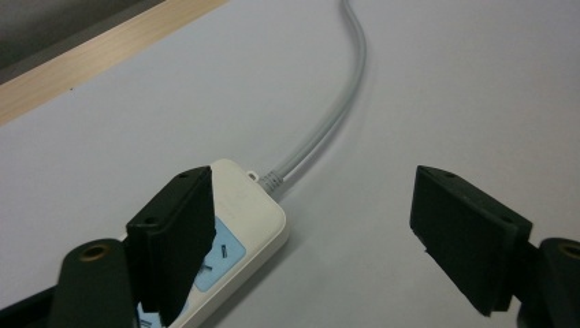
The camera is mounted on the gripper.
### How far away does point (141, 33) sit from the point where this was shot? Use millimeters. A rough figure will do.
370

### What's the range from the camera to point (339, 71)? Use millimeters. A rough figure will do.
285

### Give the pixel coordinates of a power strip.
(229, 237)

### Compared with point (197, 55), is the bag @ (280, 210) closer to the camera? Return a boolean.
No bag in view.

